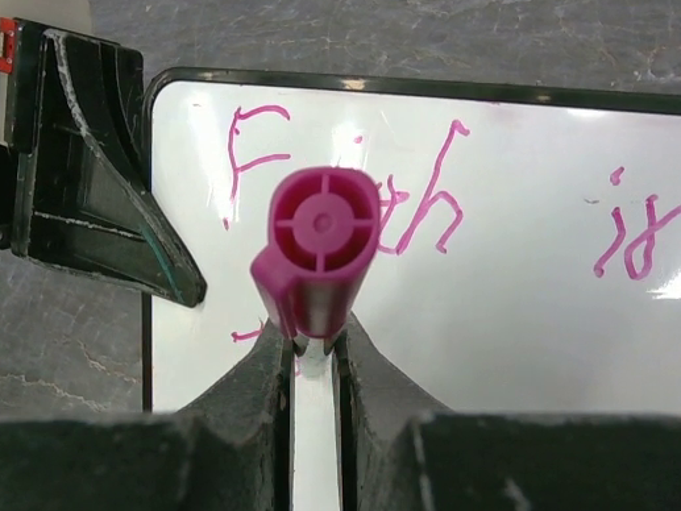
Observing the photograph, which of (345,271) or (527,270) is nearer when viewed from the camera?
(345,271)

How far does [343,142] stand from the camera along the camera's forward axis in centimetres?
18.9

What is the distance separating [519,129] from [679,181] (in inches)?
1.86

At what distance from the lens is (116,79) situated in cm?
22.7

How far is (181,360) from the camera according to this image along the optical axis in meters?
0.24

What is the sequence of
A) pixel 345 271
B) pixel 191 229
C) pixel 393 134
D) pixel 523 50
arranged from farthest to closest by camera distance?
pixel 523 50, pixel 191 229, pixel 393 134, pixel 345 271

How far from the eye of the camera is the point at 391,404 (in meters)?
0.08

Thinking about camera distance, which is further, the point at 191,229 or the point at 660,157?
the point at 191,229

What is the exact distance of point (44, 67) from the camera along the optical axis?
0.20 m

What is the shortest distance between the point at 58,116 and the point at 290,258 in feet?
0.64

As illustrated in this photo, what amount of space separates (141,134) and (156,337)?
9.6 cm

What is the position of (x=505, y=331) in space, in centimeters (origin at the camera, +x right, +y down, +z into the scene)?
(5.6, 2.6, 17.7)

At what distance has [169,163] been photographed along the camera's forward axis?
22.0 cm

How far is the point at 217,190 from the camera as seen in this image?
0.21 m

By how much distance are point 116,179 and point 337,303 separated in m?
0.18

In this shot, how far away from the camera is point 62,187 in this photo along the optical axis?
0.22 m

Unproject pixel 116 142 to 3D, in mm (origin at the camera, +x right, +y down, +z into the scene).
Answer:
(-98, -50, 223)

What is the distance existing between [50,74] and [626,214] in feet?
0.72

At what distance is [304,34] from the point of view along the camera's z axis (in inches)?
17.56

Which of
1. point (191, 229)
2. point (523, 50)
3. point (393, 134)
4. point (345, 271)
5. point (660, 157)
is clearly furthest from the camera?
point (523, 50)

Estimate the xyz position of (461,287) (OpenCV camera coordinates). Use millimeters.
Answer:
(42, 11, 181)

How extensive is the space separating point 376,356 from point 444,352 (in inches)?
3.35

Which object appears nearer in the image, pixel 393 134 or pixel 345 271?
pixel 345 271
